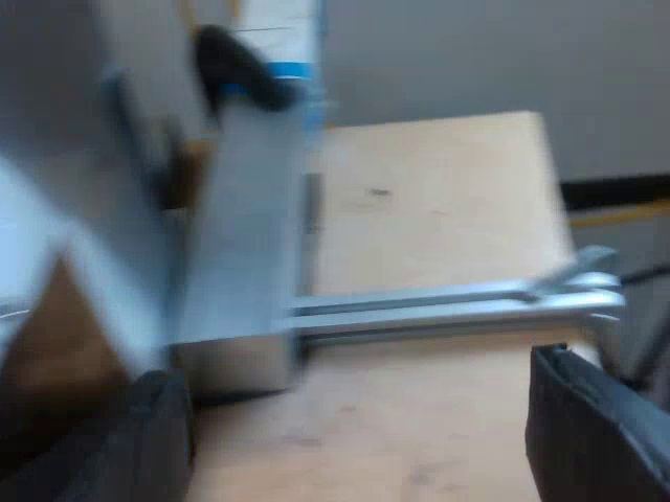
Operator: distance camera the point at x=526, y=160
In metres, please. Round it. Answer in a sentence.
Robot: The camera is separated from the point at x=526, y=160 by 0.62 m.
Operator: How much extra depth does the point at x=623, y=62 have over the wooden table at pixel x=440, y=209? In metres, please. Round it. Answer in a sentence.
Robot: With the wooden table at pixel x=440, y=209 set to zero depth, the point at x=623, y=62 sits at 0.65 m.
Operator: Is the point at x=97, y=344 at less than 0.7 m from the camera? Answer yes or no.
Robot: yes
